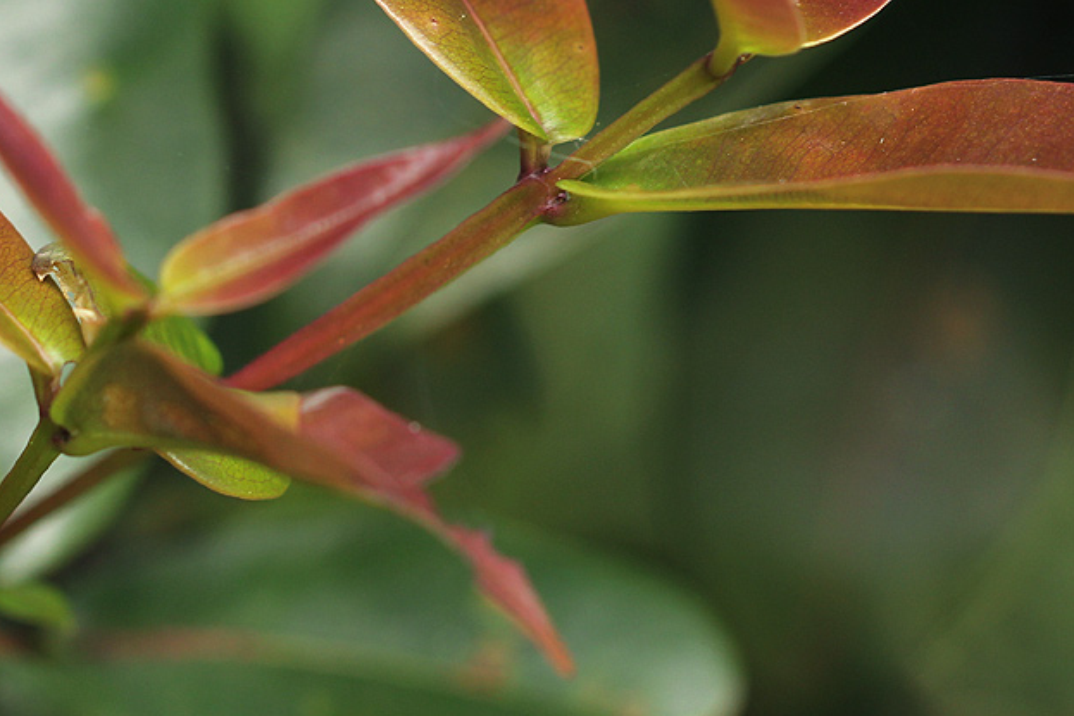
The width of the green stem at pixel [405, 285] is 0.3 cm.
